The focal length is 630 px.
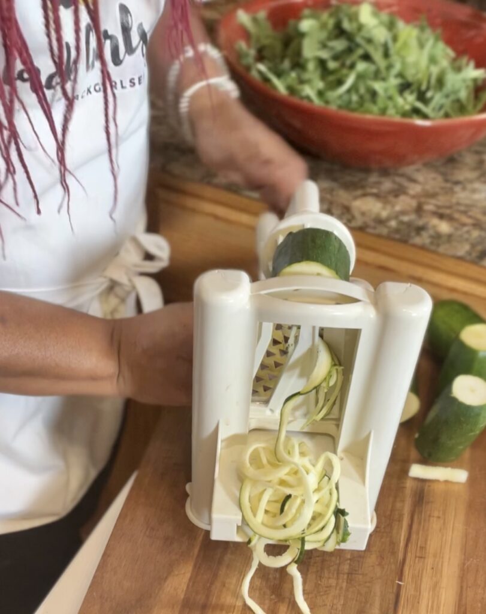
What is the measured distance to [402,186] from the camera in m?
0.87

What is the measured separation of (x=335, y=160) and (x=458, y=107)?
20 cm

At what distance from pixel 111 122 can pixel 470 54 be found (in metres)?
0.62

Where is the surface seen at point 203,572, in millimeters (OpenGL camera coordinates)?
(-35, -237, -561)

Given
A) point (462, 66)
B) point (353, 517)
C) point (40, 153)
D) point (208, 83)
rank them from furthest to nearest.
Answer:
1. point (462, 66)
2. point (208, 83)
3. point (40, 153)
4. point (353, 517)

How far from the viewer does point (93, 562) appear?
0.61 m

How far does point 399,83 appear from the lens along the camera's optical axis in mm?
896

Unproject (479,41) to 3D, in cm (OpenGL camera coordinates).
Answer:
(37, 41, -97)

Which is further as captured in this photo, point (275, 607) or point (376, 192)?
point (376, 192)

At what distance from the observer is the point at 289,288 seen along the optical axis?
439 millimetres

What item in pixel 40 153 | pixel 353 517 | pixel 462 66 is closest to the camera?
pixel 353 517

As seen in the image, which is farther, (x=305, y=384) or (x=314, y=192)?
(x=314, y=192)

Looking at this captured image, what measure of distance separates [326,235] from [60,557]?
0.58 metres

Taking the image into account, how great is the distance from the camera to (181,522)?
599 millimetres

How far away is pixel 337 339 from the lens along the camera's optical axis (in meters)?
0.52

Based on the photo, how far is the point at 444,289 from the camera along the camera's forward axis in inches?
32.5

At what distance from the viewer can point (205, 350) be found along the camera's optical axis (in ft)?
1.54

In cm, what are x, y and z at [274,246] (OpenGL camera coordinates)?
(3, 6, -58)

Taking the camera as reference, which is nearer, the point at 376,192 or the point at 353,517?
the point at 353,517

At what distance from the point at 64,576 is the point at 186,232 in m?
0.50

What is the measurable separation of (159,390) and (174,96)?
16.4 inches

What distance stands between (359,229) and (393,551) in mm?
405

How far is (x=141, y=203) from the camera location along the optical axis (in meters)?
0.82
